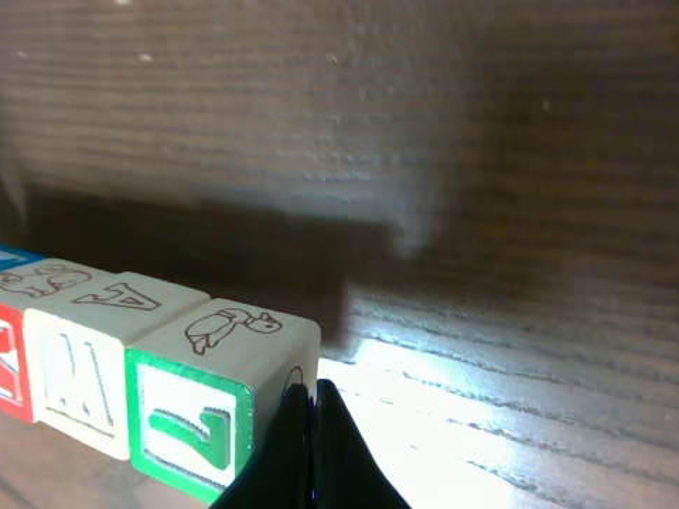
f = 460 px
Along the camera's viewing axis, the spot at pixel 492,110 is 10.6 centimetres out.
The spot at pixel 61,207 appears at a camera distance of 14.6 centimetres.
The direct distance between the spot at pixel 54,23 and the spot at pixel 224,463 works out to 13.9 centimetres.
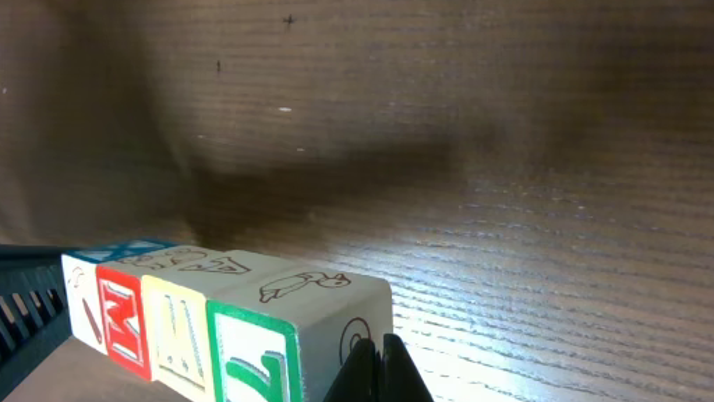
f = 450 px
Along the camera's viewing axis, the spot at pixel 465,94 is 16.1 centimetres out.
The spot at pixel 651,351 appears at a camera distance of 14.5 centimetres.
The direct distance between the spot at pixel 651,351 and the spot at pixel 324,41 works out to 16.0 centimetres.
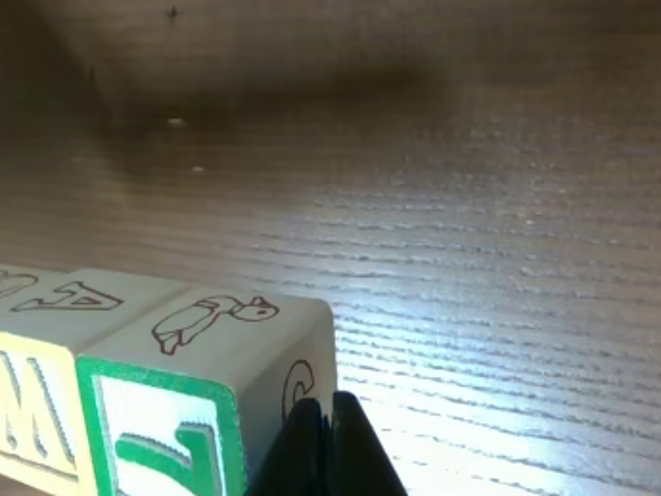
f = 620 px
Along the camera's viewing axis, the spot at pixel 472,240 is 18.3 centimetres out.
The spot at pixel 357,144 appears at a camera distance of 18.9 centimetres.
The direct distance between the spot at pixel 441,98 and the spot at pixel 357,144 works out to 2.8 centimetres.
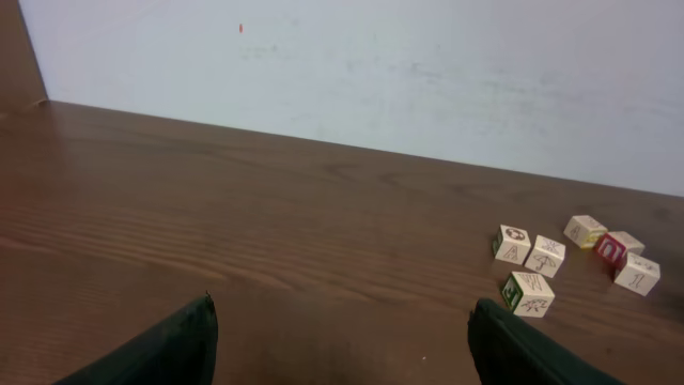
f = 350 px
Along the camera's viewing axis, the spot at pixel 542,49 is 51.5 centimetres out.
The spot at pixel 21,82 appears at a camera distance of 56.0 centimetres.
The direct distance between the spot at pixel 228,293 and the spot at pixel 78,251 works out to 15.1 centimetres.
